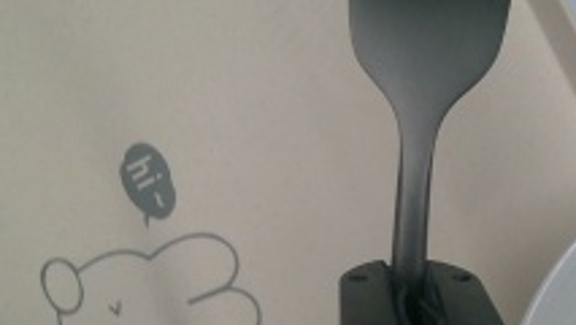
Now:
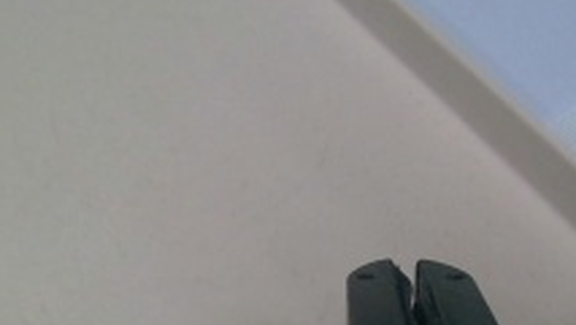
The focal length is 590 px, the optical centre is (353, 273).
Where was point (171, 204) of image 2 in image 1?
[343, 52]
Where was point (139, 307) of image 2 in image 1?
[315, 115]
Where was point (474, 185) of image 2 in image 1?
[539, 86]
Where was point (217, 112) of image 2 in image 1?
out of view
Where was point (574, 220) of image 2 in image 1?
out of view
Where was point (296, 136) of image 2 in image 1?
hidden
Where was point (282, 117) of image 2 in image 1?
hidden
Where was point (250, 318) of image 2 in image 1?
[380, 138]
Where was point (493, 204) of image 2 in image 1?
[547, 102]
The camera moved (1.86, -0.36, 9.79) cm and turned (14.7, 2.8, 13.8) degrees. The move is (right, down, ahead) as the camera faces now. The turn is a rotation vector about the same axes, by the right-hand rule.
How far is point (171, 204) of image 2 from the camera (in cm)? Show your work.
In image 1: (343, 52)
Lens distortion: small
Without the rotation = (343, 52) rotated by (-14.7, -2.8, -13.8) degrees = (284, 222)
Parallax in x = 284 − 171 = 113 px
Pixels from centre = 284 − 353 = -69 px
Depth = (focal length × move right − pixels from centre × move ahead) ÷ parallax = (590 × 1.86 − (-69) × 9.79) ÷ 113 = (1097.4 − (-675.51)) ÷ 113 = 1772.91 ÷ 113 = 15.7 cm
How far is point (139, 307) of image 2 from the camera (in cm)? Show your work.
In image 1: (315, 115)
Lens distortion: small
Without the rotation = (315, 115) rotated by (-14.7, -2.8, -13.8) degrees = (270, 285)
Parallax in x = 270 − 139 = 131 px
Pixels from centre = 270 − 353 = -83 px
Depth = (focal length × move right − pixels from centre × move ahead) ÷ parallax = (590 × 1.86 − (-83) × 9.79) ÷ 131 = (1097.4 − (-812.57)) ÷ 131 = 1909.97 ÷ 131 = 14.6 cm
